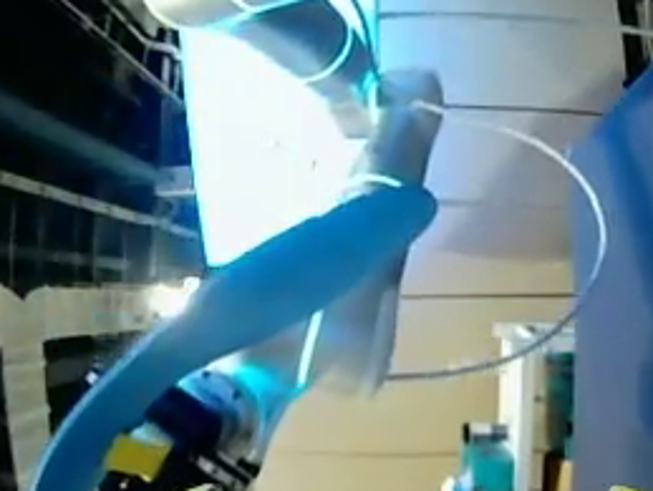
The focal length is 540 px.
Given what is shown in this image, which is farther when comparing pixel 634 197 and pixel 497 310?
pixel 497 310

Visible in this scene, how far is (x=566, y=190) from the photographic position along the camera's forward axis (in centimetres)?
213.8

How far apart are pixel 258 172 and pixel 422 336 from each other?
1055 millimetres

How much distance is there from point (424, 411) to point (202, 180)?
143.0 cm

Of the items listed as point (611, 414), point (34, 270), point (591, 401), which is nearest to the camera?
point (611, 414)

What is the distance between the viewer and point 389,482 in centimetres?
240.9

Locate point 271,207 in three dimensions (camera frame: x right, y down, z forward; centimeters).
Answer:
(-19.3, -13.1, 184.0)

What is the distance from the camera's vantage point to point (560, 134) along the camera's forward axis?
2.092 metres

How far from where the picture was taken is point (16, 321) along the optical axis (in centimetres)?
352.7

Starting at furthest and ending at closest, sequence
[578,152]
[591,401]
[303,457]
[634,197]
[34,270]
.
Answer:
[34,270] → [303,457] → [578,152] → [591,401] → [634,197]

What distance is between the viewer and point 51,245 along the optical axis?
3917mm

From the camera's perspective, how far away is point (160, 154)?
5263mm

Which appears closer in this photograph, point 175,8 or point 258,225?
point 175,8

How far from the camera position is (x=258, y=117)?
1732 millimetres

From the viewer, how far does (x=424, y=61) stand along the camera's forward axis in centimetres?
218.5

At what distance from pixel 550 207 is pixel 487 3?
96.2 centimetres

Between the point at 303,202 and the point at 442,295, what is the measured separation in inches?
32.35

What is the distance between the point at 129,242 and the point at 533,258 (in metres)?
3.843

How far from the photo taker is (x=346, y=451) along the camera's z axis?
7.959 feet

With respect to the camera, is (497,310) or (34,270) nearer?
(497,310)

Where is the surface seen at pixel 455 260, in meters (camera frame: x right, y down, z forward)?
(0.552, 0.063, 2.255)

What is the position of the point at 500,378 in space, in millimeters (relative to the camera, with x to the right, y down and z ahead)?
(708, 548, 2059)

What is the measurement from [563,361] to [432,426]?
78.9cm
